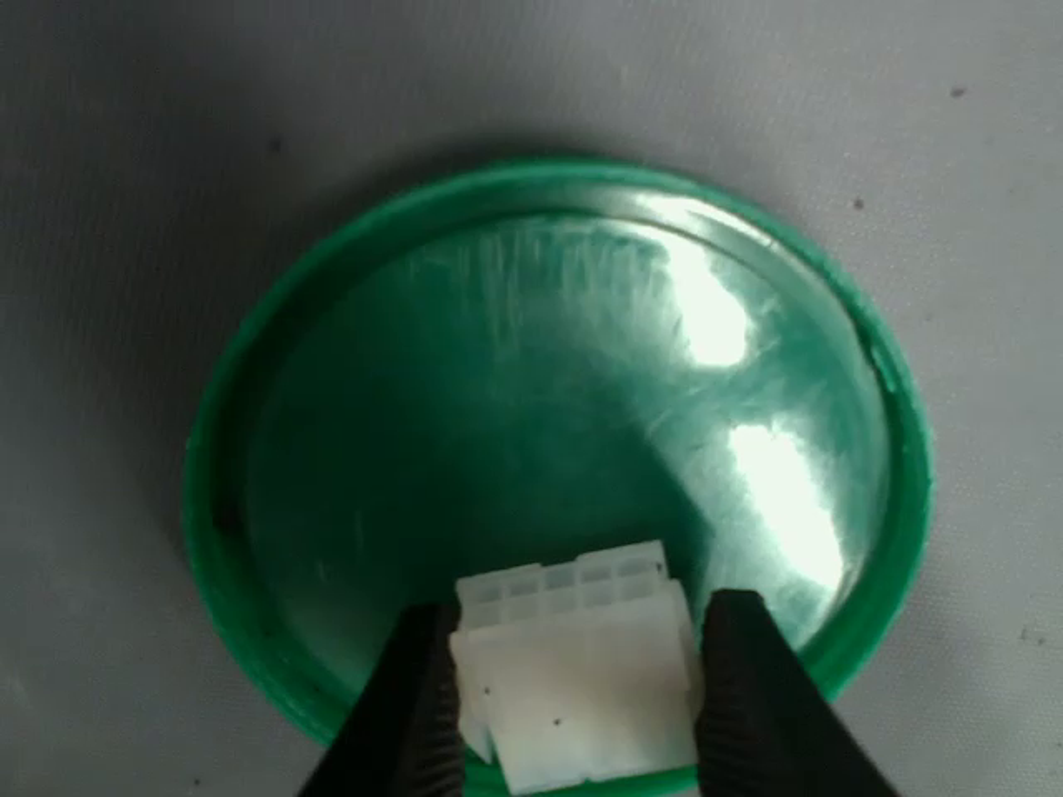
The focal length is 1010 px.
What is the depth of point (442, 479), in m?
0.12
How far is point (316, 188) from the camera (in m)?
0.11
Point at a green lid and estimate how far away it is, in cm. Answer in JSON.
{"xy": [548, 447], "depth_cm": 11.9}
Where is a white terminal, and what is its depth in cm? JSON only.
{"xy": [577, 661], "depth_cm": 11.3}
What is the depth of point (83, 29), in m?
0.10
